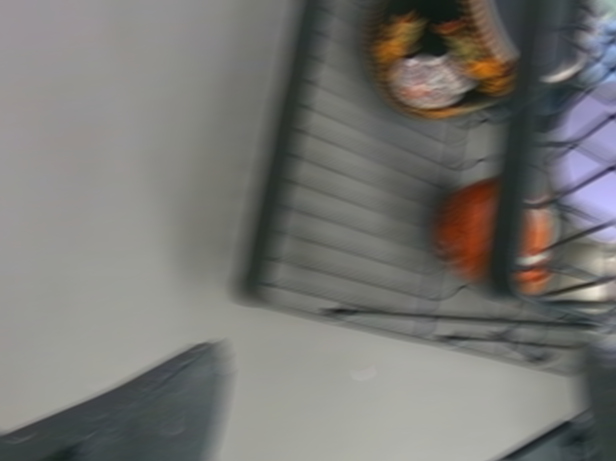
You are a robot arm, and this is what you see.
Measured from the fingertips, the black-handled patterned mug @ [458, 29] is 0.274 metres away.
